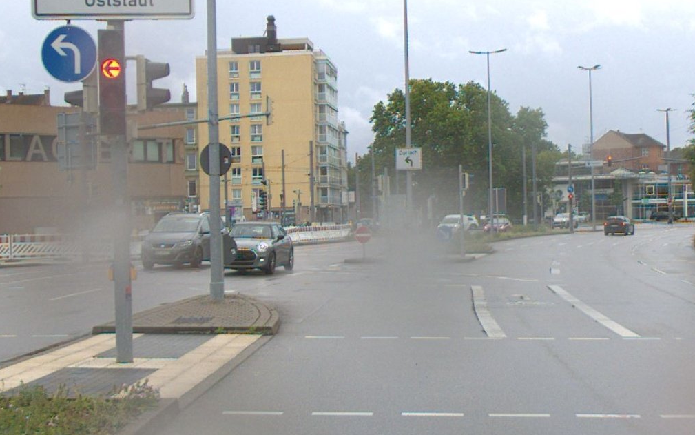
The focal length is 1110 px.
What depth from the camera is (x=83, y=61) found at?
1200 cm

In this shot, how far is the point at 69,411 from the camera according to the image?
849cm

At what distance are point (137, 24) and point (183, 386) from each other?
4.13 m

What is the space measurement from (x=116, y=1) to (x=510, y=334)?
692cm

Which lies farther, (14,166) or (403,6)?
(14,166)

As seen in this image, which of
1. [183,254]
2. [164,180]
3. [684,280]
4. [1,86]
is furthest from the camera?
[164,180]

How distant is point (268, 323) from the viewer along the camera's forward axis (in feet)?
50.7

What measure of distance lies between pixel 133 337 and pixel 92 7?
457cm

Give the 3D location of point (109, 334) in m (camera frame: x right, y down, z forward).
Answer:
(-3.21, 1.50, 15.11)

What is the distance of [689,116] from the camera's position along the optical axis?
51848 mm

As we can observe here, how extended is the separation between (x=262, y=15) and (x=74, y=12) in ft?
6.51

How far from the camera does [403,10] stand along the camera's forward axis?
40.6 m

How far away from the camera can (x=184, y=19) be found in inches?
478

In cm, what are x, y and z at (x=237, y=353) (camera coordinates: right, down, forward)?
(-127, 150, 1292)

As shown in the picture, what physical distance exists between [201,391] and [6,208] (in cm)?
5141

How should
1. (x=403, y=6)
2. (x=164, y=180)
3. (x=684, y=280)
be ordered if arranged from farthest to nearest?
1. (x=164, y=180)
2. (x=403, y=6)
3. (x=684, y=280)

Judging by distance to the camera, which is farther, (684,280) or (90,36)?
(684,280)

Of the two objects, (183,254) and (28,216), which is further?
(28,216)

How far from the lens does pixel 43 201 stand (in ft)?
197

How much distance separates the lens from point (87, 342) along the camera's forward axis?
559 inches

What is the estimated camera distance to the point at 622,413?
893 cm

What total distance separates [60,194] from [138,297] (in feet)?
131

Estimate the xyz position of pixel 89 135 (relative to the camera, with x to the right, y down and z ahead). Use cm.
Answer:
(-1089, -332, 4759)
